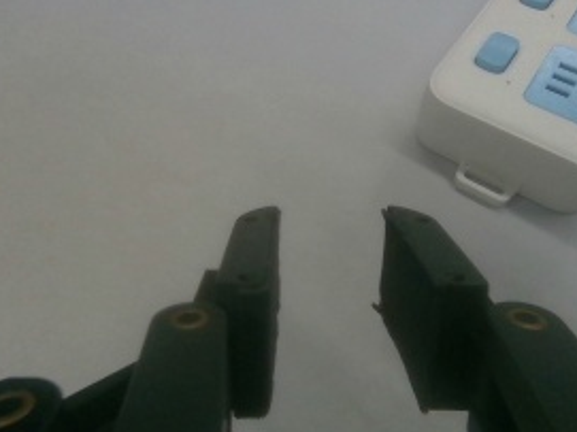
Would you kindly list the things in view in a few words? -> Dark gripper jaws, white-and-blue device, pale surface
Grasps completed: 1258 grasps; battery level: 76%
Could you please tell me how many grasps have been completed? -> 1258 grasps have been completed.
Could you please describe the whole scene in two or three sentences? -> Two dark gripper jaws reach in from the bottom of the photo, open with nothing between them. A white plastic device with light blue buttons and a small loop on its edge sits at the upper right, partly out of frame. The plain, pale surface beneath is otherwise empty.
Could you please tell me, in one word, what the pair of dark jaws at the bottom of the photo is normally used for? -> Gripping
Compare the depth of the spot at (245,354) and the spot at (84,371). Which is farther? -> The spot at (84,371)
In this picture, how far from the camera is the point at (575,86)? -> ~6.3in
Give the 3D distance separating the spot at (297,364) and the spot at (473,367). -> ~3.2in
